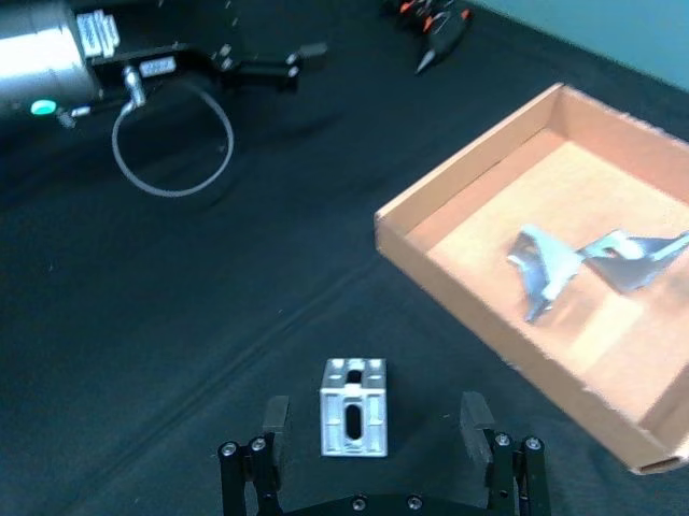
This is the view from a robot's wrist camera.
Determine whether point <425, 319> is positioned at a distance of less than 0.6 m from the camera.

yes

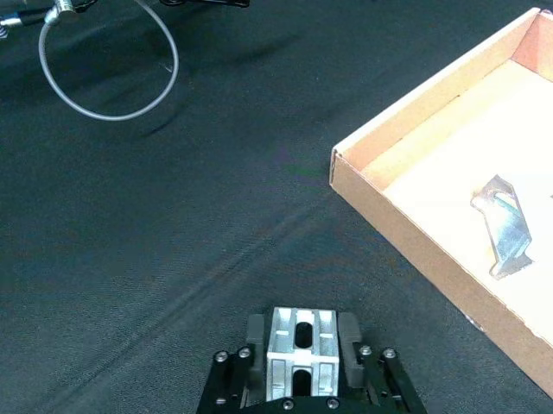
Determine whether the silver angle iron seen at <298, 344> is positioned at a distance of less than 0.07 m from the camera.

no

